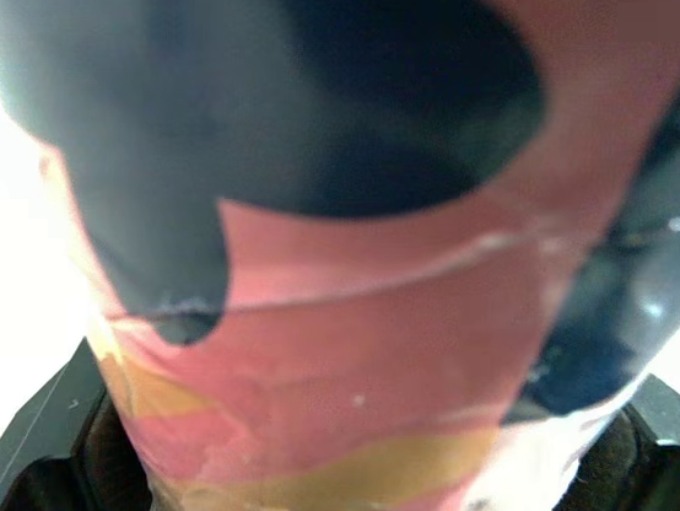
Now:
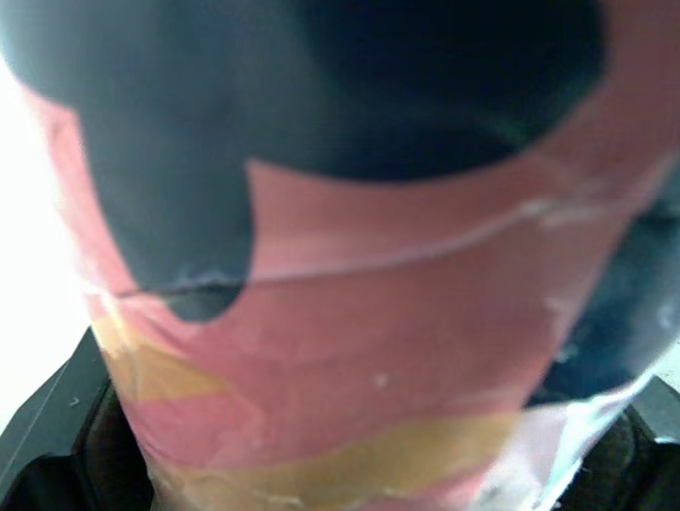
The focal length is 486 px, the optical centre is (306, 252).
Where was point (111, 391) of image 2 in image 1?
[109, 398]
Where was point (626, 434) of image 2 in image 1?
[627, 435]
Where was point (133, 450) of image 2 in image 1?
[131, 455]
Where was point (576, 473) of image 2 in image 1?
[575, 474]
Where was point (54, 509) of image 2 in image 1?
out of view
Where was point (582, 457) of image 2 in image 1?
[581, 457]
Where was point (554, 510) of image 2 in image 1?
out of view
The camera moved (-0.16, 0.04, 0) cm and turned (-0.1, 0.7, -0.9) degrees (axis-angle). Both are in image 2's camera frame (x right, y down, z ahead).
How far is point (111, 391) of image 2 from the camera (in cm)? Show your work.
Same point in image 1: (109, 398)
Lens distortion: small
Corrected for the turn = (109, 398) rotated by (0.1, -0.7, 0.9) degrees = (100, 395)
Parallax in x = 100 - 111 = -11 px
Pixels from centre = 100 - 306 = -206 px
Depth = (focal length * move right - pixels from centre * move ahead) / parallax = (486 * (-0.16) - (-206) * 0) / (-11) = (-77.76 - 0) / (-11) = -77.76 / (-11) = 7.1 cm
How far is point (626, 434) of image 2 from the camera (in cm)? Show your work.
Same point in image 1: (627, 435)
Lens distortion: small
Corrected for the turn = (627, 435) rotated by (0.1, -0.7, 0.9) degrees = (615, 438)
Parallax in x = 615 - 626 = -11 px
Pixels from centre = 615 - 306 = 309 px
Depth = (focal length * move right - pixels from centre * move ahead) / parallax = (486 * (-0.16) - 309 * 0) / (-11) = (-77.76 - 0) / (-11) = -77.76 / (-11) = 7.1 cm
